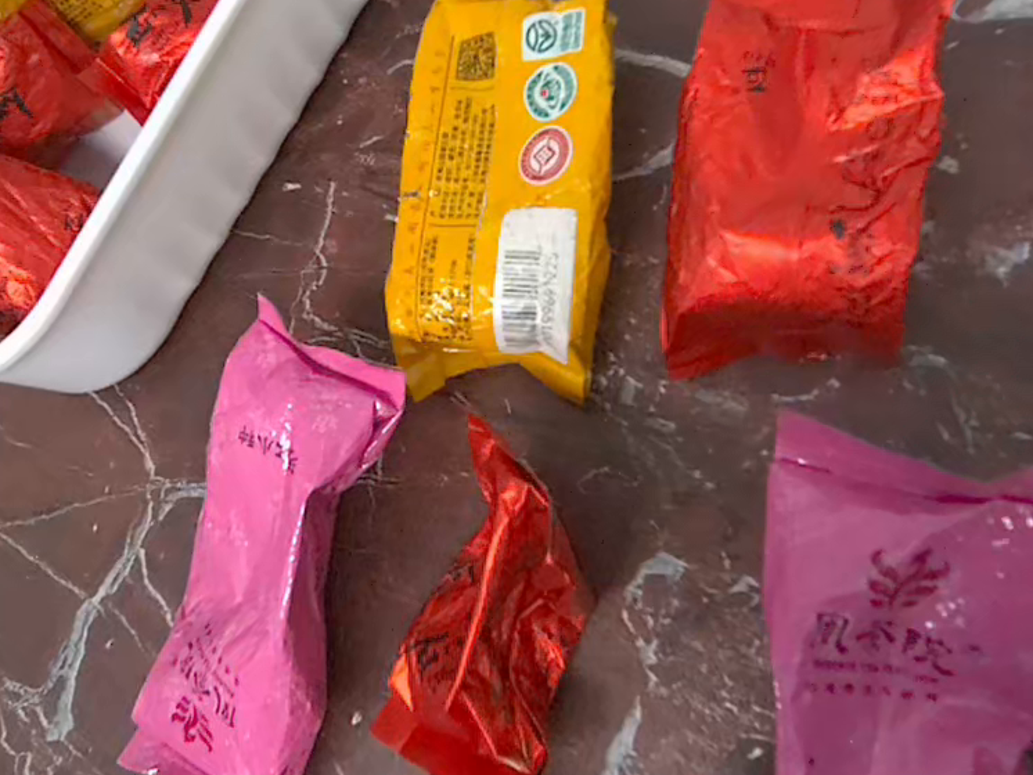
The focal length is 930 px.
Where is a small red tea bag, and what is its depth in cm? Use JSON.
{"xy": [482, 660], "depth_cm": 22.1}
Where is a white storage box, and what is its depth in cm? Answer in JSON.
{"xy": [177, 169], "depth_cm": 27.9}
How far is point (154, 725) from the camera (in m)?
0.26
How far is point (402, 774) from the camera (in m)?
0.25
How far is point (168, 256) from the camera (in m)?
0.29
